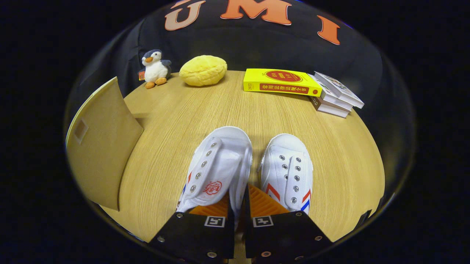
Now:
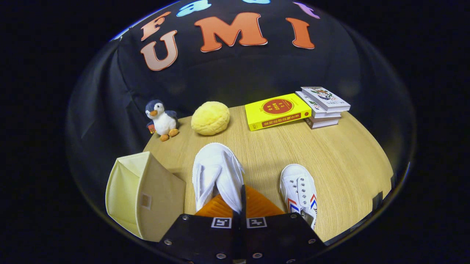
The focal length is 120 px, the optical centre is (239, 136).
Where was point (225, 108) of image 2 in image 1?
[223, 62]
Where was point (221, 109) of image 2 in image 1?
[217, 61]
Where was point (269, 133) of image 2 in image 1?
[265, 98]
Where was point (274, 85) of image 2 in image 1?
[286, 62]
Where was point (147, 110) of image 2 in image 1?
[143, 57]
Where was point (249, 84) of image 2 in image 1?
[260, 53]
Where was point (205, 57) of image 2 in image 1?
[221, 22]
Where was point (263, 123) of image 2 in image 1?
[261, 85]
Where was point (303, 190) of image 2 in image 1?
[296, 178]
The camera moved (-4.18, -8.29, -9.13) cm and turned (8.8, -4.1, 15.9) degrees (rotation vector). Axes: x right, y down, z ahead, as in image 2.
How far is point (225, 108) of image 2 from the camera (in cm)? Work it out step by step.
Same point in image 1: (223, 62)
Lens distortion: too large to triangulate
Depth by eye ≈ 46.8 cm
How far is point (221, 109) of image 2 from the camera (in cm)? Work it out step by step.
Same point in image 1: (217, 61)
Lens distortion: too large to triangulate
Depth by eye ≈ 44.8 cm
